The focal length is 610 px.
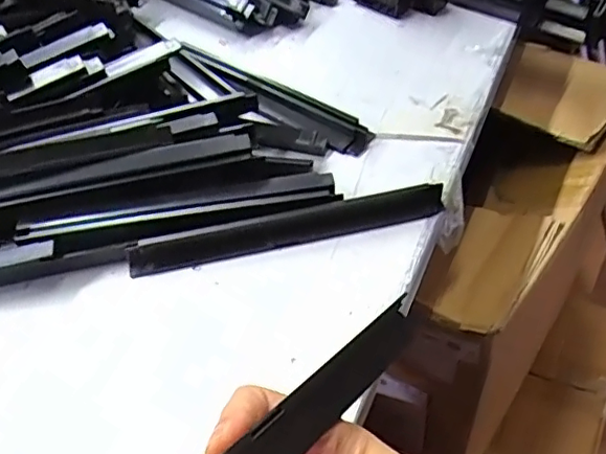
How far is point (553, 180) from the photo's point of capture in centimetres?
56.6

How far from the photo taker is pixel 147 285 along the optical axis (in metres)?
0.399

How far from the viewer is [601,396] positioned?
73.3 centimetres

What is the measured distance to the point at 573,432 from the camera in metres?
0.706

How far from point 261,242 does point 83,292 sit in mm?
122

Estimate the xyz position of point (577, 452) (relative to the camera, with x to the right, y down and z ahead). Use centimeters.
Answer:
(30.8, 25.3, 69.7)

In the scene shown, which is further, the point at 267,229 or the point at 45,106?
the point at 45,106

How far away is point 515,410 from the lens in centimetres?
71.2

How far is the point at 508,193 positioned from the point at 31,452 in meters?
0.446

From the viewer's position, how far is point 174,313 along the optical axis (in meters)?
0.393

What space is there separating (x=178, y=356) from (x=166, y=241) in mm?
75

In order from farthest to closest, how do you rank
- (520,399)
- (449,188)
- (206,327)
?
(520,399)
(449,188)
(206,327)

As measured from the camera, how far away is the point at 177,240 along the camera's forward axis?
403mm

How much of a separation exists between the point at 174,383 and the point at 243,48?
0.332 meters

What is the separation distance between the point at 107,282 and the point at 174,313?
5.2 cm

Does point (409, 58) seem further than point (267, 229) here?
Yes

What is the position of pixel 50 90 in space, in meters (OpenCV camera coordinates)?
(-0.195, -0.105, 0.469)

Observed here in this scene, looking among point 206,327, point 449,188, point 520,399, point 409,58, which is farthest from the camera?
point 520,399

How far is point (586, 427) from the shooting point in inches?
27.88

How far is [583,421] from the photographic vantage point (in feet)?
2.336

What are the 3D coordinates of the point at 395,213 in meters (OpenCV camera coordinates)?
(0.062, -0.009, 0.417)

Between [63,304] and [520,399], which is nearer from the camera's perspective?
[63,304]

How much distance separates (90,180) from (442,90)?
0.327 meters
